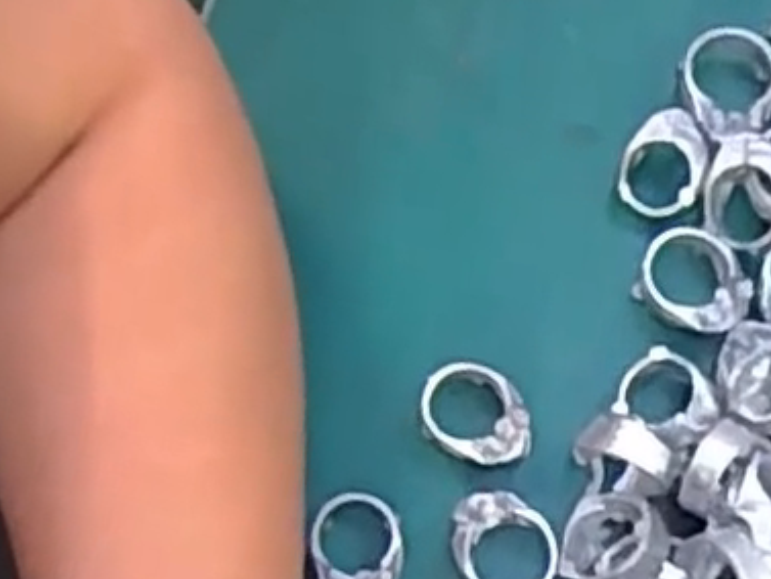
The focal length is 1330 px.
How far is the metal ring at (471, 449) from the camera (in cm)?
33.9
